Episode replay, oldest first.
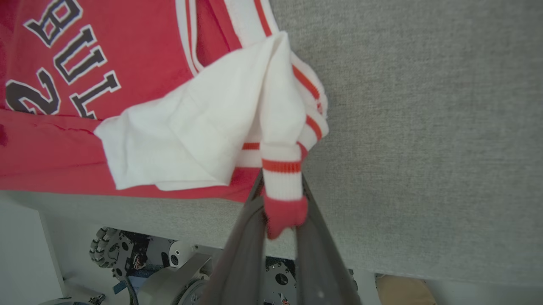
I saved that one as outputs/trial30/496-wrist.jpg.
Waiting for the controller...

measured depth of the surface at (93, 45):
0.134 metres
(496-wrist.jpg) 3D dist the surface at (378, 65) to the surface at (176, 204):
0.168 metres
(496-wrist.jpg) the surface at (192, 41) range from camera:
0.112 metres
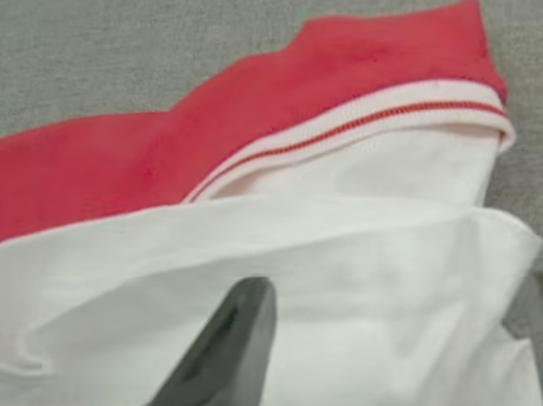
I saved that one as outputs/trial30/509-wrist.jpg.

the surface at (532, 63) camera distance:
0.196 metres
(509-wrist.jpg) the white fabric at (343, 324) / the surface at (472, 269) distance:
0.029 metres
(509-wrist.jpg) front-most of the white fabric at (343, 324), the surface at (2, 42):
the white fabric at (343, 324)
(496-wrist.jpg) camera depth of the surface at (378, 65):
0.103 metres
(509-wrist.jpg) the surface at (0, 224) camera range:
0.216 metres
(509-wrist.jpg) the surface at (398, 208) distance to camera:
0.130 metres
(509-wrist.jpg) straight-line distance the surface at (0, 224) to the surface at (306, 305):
0.123 metres
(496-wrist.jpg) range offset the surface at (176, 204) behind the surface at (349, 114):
0.056 metres
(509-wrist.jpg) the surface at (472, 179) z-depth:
0.149 metres
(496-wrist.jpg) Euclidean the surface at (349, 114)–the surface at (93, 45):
0.169 metres
